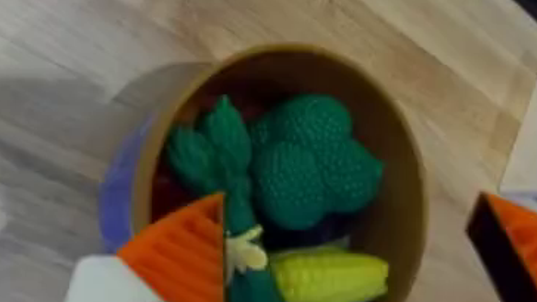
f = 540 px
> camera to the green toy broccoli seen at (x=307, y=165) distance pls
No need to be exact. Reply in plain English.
From where the picture was taken, the green toy broccoli seen at (x=307, y=165) is about 217 mm away.
